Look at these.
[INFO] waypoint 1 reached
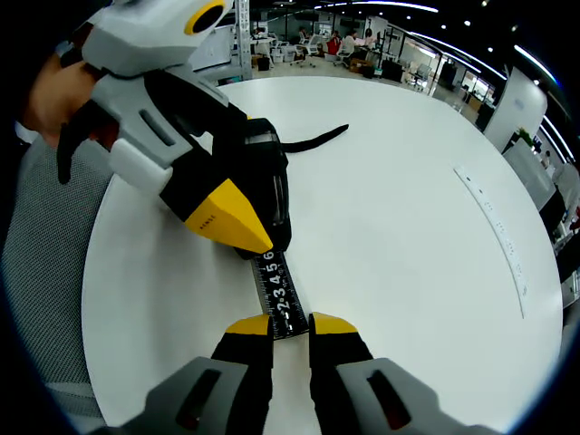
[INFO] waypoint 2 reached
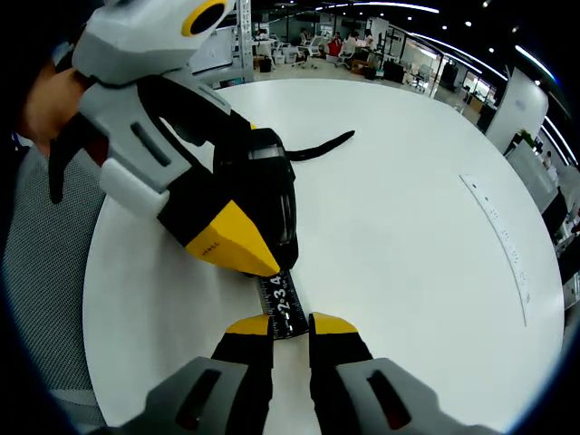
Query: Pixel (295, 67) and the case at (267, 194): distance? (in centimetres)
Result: roughly 465.1 centimetres
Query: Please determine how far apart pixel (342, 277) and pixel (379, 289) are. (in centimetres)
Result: ~3.3 centimetres
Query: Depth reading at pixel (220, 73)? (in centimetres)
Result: I'd say 68.9 centimetres.
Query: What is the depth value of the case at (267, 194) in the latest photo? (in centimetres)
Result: Approximately 9.9 centimetres.
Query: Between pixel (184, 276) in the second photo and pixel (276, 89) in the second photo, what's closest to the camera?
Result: Looks like pixel (184, 276) in the second photo.
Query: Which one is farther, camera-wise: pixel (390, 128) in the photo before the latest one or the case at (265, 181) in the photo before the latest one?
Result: Pixel (390, 128) in the photo before the latest one, it's more distant.
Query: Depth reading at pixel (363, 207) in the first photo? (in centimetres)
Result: Somewhere near 18.0 centimetres.
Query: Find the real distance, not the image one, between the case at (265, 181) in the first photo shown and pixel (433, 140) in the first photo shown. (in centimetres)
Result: I get 37.4 centimetres.
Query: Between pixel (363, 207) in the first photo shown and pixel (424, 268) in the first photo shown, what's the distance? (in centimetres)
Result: It comes to 8.7 centimetres.
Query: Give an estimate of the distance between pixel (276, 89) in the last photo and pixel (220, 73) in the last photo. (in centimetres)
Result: It's about 64.2 centimetres.
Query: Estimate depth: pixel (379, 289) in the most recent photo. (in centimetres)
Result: Roughly 13.7 centimetres from the viewpoint.
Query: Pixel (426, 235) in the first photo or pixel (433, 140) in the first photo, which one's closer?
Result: The closer one is pixel (426, 235) in the first photo.
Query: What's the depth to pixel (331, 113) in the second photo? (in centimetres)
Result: About 29.5 centimetres from the camera.
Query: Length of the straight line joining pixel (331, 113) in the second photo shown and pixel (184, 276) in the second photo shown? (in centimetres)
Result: That's roughly 32.8 centimetres.
